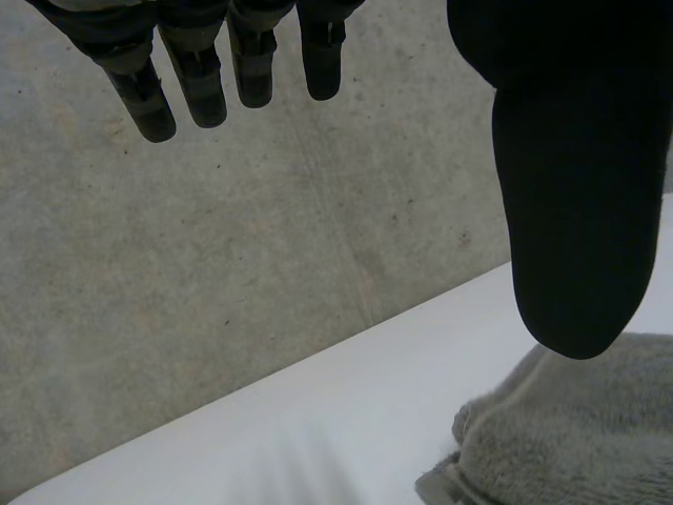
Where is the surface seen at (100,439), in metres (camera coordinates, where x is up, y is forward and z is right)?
(-0.253, 0.565, -0.327)

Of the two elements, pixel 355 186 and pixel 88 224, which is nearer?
pixel 88 224

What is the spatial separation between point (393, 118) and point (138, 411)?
1.933 ft

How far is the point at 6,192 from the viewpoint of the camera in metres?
0.525

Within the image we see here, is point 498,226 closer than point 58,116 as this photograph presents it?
No

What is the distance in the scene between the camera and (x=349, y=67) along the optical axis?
2.133 ft

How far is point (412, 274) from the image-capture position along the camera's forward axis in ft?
2.278

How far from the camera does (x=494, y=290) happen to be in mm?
637

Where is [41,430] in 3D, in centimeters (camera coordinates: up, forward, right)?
(-23.3, 54.5, -39.4)

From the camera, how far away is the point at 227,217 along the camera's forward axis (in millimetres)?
605

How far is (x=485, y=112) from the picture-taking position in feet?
2.381

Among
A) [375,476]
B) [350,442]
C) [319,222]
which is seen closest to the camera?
[375,476]

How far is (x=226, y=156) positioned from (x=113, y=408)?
389mm

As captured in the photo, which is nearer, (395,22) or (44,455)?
(44,455)

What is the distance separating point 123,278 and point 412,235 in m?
0.444

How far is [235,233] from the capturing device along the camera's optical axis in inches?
23.95

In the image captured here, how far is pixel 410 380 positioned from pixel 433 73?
511 millimetres

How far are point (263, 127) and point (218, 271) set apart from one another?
22.4 cm

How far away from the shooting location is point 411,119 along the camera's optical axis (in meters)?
0.685

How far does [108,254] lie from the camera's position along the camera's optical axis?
561 millimetres

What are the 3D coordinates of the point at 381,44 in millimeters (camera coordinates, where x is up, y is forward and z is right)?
(342, 665, 71)

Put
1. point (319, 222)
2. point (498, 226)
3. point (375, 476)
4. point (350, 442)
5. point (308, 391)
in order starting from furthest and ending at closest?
point (498, 226)
point (319, 222)
point (308, 391)
point (350, 442)
point (375, 476)

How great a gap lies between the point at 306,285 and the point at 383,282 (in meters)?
0.129
